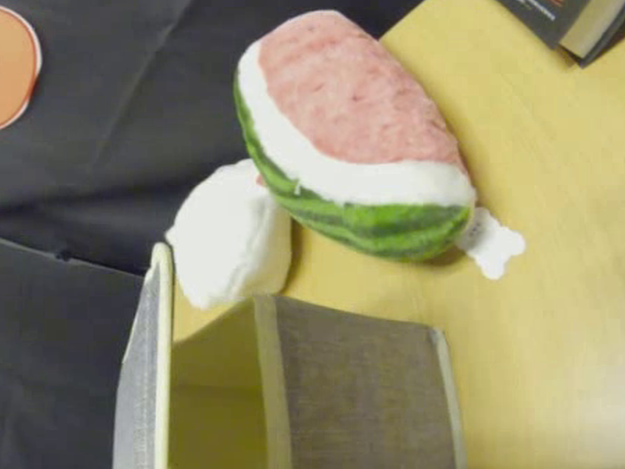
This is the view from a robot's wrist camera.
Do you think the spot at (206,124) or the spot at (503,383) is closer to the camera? The spot at (503,383).
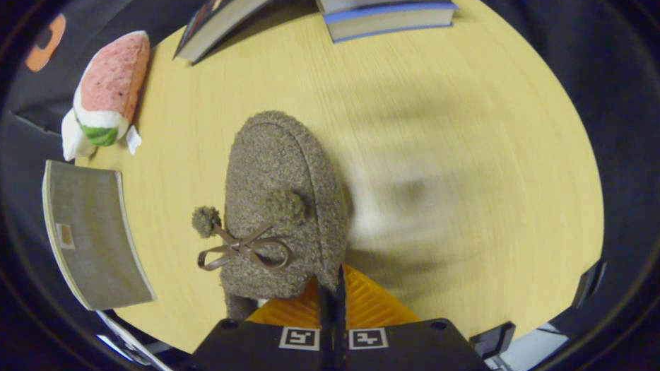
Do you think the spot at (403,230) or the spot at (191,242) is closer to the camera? The spot at (403,230).
